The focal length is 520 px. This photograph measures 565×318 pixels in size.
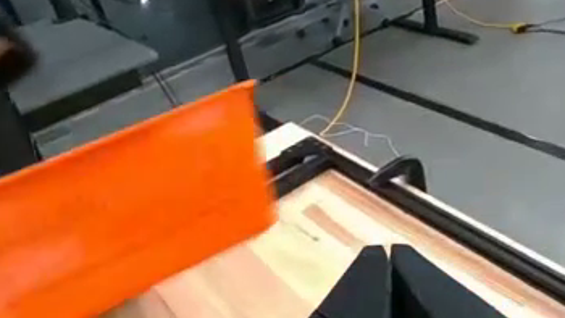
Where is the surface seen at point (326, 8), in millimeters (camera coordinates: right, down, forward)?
(365, -1186, 4186)

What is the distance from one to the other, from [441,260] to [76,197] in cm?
48.1

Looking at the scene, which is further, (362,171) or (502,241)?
(362,171)

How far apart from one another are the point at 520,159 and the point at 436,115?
584mm

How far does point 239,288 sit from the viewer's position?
64.9cm

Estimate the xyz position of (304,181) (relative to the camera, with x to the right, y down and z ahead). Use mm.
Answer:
(36, 35, 813)

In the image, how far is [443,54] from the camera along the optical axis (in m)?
3.33

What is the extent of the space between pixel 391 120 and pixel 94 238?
264.4 cm

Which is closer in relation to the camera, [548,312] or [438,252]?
[548,312]

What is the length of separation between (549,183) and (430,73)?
1291mm

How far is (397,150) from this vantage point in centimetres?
249.5

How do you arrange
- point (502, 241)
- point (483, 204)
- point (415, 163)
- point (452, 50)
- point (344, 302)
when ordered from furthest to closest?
point (452, 50), point (483, 204), point (415, 163), point (502, 241), point (344, 302)

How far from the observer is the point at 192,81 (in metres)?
3.85

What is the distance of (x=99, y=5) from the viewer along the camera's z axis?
13.268 feet

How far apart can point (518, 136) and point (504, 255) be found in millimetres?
2003

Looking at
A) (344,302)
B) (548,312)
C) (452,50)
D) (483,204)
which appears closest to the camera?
(344,302)

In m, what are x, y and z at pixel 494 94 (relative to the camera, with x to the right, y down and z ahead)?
(1.154, -0.351, 2.749)

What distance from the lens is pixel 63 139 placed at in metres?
3.34

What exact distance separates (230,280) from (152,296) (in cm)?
10.1

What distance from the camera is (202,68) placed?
404.8cm

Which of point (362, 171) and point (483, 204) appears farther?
point (483, 204)

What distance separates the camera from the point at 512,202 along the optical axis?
1988mm

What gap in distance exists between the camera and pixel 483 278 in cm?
56.0
